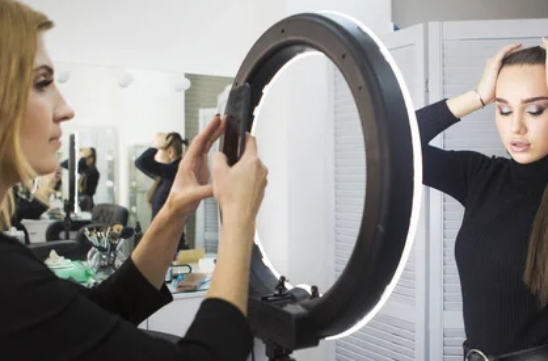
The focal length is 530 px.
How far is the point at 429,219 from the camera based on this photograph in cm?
178

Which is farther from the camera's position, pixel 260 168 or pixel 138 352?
pixel 260 168

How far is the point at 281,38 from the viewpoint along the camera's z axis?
0.77 m

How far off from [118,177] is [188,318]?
0.67 m

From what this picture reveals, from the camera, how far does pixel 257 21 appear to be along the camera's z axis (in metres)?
2.56

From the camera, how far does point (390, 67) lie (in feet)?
2.03

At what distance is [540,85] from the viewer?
1206mm

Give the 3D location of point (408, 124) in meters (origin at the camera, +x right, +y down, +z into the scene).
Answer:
(0.16, -0.07, 0.61)

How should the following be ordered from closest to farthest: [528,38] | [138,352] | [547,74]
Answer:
[138,352] < [547,74] < [528,38]

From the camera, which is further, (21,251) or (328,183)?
(328,183)

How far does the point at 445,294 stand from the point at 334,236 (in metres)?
0.51

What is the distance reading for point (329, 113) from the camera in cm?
211

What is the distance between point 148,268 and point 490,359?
73 cm

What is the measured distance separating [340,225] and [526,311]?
3.38 feet

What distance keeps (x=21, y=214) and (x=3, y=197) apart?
5.55ft

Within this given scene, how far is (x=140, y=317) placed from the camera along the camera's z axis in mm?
914

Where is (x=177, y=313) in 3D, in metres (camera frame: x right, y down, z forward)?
(-0.38, 0.53, 2.17)

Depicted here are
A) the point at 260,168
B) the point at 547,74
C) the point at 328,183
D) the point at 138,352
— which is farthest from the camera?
the point at 328,183

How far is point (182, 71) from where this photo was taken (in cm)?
248

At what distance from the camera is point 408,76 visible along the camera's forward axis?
72.8 inches

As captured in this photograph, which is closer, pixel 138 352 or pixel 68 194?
pixel 138 352

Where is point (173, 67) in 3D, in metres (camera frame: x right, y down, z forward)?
(-0.45, -0.51, 2.47)

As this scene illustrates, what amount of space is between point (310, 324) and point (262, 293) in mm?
159
